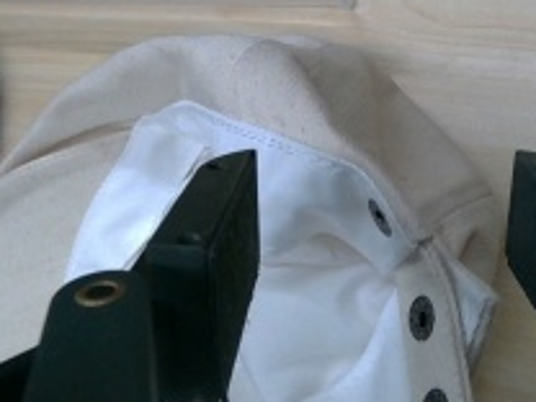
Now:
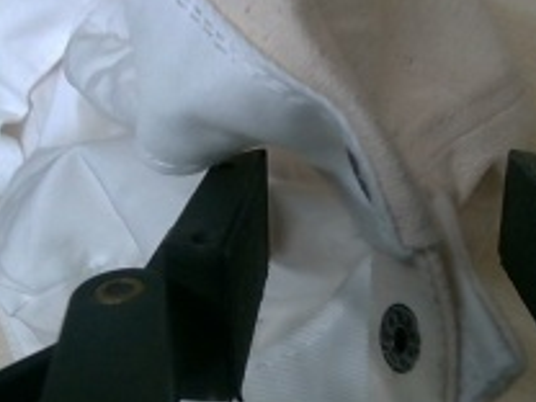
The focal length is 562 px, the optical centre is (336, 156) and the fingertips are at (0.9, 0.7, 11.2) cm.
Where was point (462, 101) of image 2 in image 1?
[444, 194]
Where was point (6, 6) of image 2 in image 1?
[104, 208]
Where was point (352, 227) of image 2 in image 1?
[378, 284]
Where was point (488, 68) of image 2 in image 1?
[459, 176]
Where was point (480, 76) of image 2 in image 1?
[455, 180]
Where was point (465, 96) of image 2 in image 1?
[445, 191]
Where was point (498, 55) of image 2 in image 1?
[466, 168]
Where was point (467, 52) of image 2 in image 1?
[443, 168]
